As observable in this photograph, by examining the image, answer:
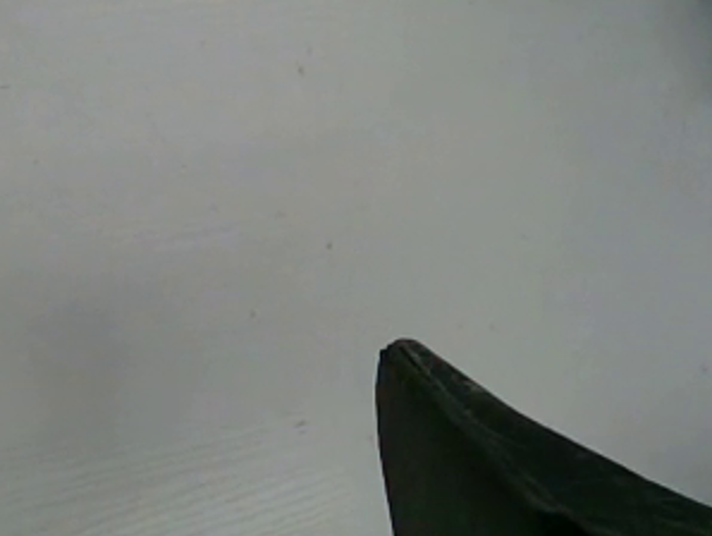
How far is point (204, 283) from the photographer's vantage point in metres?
0.34

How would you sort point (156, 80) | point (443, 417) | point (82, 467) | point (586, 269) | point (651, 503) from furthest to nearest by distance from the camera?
point (586, 269) > point (82, 467) > point (156, 80) > point (443, 417) > point (651, 503)

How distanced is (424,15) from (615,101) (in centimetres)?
10.5

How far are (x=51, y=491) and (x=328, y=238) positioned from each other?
0.14 metres

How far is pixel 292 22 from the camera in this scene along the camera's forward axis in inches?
12.88

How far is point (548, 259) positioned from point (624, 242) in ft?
0.14

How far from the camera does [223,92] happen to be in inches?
12.61

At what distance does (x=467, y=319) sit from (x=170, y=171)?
0.15m

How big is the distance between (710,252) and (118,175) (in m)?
0.29

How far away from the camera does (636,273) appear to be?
450 mm

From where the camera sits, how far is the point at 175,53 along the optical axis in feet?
1.01

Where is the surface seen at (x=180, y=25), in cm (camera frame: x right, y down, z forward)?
(-5.9, -8.1, 30.6)

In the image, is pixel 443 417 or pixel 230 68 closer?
pixel 443 417

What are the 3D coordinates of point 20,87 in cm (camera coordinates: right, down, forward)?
(-10.6, -5.7, 28.3)

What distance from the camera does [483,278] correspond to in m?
0.40

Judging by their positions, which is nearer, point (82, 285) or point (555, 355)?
point (82, 285)

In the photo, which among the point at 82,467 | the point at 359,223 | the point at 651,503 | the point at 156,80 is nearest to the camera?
the point at 651,503

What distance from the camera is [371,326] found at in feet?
1.25

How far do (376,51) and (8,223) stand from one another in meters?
0.15

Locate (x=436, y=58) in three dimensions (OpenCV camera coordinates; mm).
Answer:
(29, -79, 362)

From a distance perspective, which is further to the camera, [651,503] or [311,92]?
[311,92]

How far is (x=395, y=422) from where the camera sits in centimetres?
13.8

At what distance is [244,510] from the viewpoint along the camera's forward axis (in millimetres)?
374
